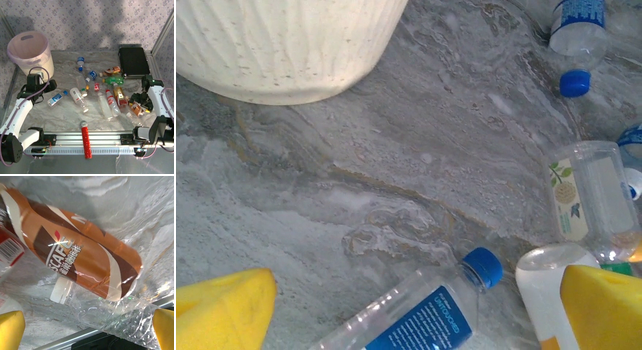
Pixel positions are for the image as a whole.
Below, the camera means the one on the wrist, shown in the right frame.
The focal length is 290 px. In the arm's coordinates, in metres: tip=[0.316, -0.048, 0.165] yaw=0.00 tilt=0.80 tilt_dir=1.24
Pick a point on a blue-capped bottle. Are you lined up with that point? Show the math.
Blue-capped bottle: pixel (431, 325)
Where the gripper would land, going straight down: (358, 272)
Error right in the picture: about 0.041 m
Error up in the picture: about -0.031 m
Picture right, in the arm's axes = (cos(yaw), sin(yaw)) = (cos(0.00), sin(0.00)) = (1.000, 0.000)
Picture up, in the arm's axes = (-sin(yaw), cos(yaw)) = (0.000, 1.000)
Move = error right * picture right + error up * picture up = 0.041 * (1.000, 0.000) + (-0.031) * (0.000, 1.000) = (0.041, -0.031) m
Target = tip + move = (0.316, -0.048) + (0.041, -0.031) = (0.357, -0.079) m
Distance to move = sqrt(0.041^2 + (-0.031)^2) = 0.051 m
Lined up (within 0.02 m)? 0.051 >= 0.02, so no
